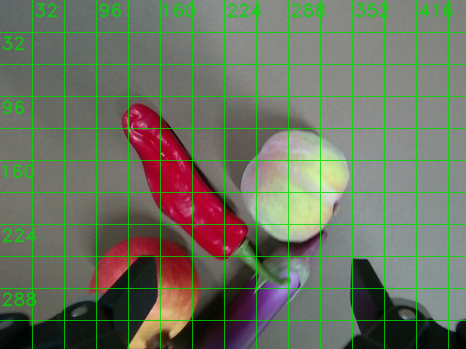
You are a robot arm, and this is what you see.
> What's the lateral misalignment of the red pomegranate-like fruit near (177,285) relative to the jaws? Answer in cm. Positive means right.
-5.8
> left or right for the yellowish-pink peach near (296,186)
right
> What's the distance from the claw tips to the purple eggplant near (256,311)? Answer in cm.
11.7
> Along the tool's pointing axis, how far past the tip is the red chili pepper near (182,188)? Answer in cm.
8.4
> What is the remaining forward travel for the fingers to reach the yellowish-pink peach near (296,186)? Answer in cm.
4.8
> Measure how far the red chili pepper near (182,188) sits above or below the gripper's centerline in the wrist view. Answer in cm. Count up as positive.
2.8
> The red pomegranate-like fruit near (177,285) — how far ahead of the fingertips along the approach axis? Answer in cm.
6.2
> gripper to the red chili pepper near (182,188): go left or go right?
left
